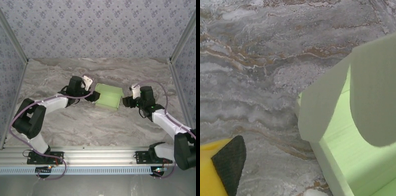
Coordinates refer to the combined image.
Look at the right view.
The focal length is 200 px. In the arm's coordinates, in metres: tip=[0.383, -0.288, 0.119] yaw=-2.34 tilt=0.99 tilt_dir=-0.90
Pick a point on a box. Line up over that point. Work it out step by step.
Box: at (381, 156)
Going straight down, the gripper lands at: (304, 169)
Error right in the picture ~ 0.077 m
Error up in the picture ~ 0.013 m
Picture right, in the arm's axes = (cos(yaw), sin(yaw)) = (cos(-2.34), sin(-2.34)) = (-0.696, -0.718)
Picture up, in the arm's axes = (-sin(yaw), cos(yaw)) = (0.718, -0.696)
Move = error right * picture right + error up * picture up = 0.077 * (-0.696, -0.718) + 0.013 * (0.718, -0.696) = (-0.044, -0.064) m
New position = tip + move = (0.383, -0.288) + (-0.044, -0.064) = (0.339, -0.352) m
Distance to move = sqrt((-0.044)**2 + (-0.064)**2) = 0.078 m
Lined up before moving (within 0.02 m)? 0.078 >= 0.02, so no
